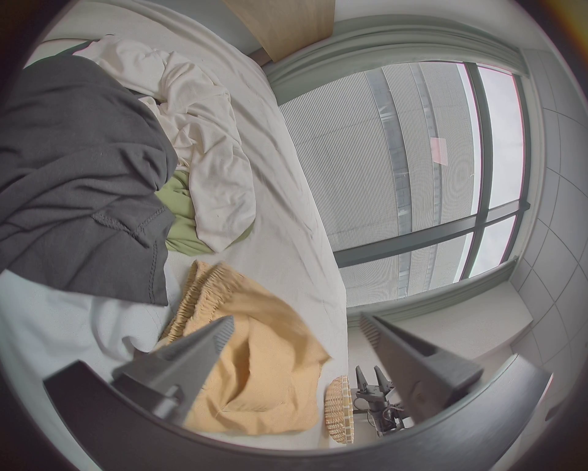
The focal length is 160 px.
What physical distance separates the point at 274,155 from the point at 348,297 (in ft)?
5.41

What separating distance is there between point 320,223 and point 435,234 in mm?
1108

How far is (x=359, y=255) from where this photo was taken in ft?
4.52

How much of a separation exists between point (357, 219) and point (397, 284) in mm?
905

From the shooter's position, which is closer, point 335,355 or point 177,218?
point 177,218

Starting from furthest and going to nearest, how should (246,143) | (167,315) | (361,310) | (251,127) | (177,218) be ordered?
(361,310) > (251,127) > (246,143) > (177,218) > (167,315)

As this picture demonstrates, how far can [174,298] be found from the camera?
129 mm

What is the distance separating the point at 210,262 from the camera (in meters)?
0.20

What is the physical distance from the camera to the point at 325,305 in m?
0.65

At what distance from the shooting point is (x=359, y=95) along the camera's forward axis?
77.5cm

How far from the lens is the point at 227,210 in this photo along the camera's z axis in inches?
8.47

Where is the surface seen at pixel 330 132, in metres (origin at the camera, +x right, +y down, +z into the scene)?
(0.245, -0.691, 0.934)

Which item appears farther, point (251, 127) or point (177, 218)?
point (251, 127)

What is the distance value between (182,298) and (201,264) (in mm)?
42

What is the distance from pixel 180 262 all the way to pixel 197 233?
0.131 ft

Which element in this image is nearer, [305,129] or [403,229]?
[305,129]

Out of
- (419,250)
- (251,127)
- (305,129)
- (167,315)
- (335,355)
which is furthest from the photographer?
(419,250)

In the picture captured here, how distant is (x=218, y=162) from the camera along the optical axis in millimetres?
188

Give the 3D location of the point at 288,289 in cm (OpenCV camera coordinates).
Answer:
(-1.1, 13.2, 37.8)

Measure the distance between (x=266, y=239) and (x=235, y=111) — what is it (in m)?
0.33

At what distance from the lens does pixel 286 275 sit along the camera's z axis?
38.8 centimetres

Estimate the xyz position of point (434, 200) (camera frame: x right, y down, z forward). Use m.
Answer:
(1.201, -0.303, 1.060)

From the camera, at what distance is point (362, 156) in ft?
3.26
